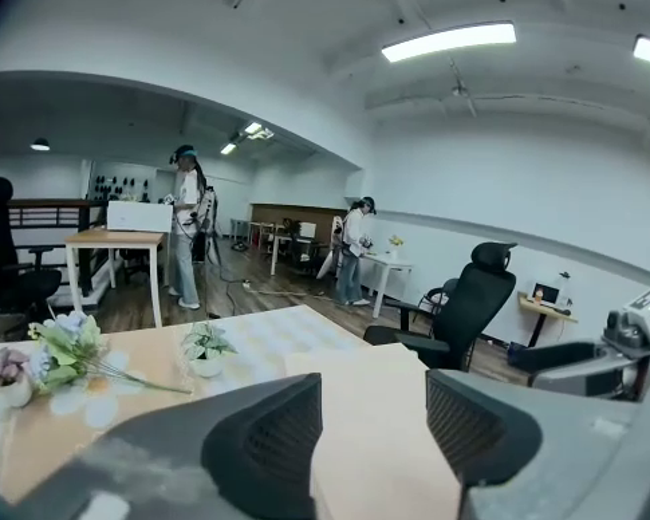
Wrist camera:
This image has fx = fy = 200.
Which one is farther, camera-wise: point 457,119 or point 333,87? point 333,87
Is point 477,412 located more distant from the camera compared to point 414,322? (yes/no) no
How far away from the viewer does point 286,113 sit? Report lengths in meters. 2.23
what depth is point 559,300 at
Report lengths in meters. 1.16
